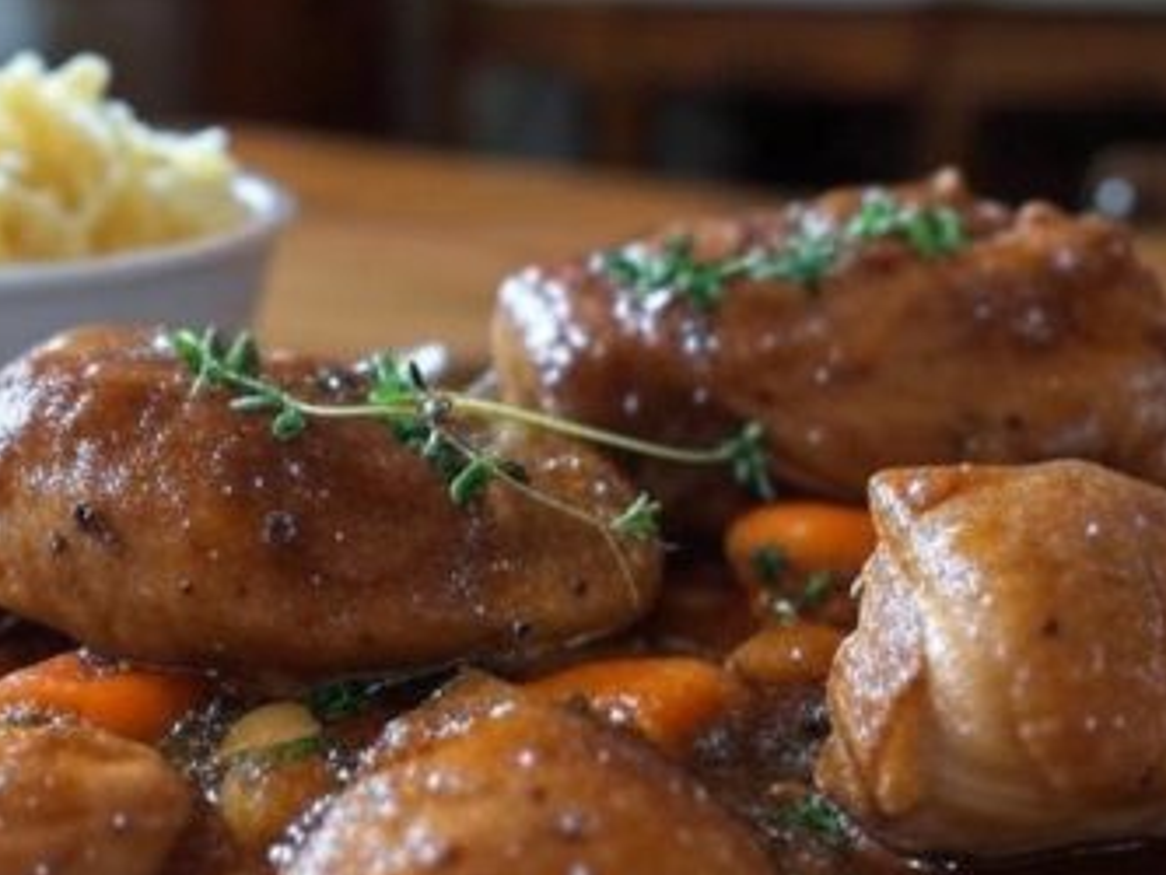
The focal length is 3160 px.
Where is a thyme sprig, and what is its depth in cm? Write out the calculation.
Pixel: (439, 428)
Edges: (180, 358), (768, 491)
Size in pixels = sqrt((768 - 180)**2 + (491 - 358)**2) = 603 px
True size ~ 7.9 cm
Distance = focal length * true size / size in pixels = 3160 * 7.9 / 603 = 41.4 cm
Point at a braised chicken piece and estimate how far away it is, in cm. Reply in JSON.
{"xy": [873, 348], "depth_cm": 45.0}
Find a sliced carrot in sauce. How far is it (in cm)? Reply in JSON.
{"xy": [92, 694], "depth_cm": 40.2}
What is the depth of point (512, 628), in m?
0.407
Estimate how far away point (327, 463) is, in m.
0.403
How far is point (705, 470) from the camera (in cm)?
45.7
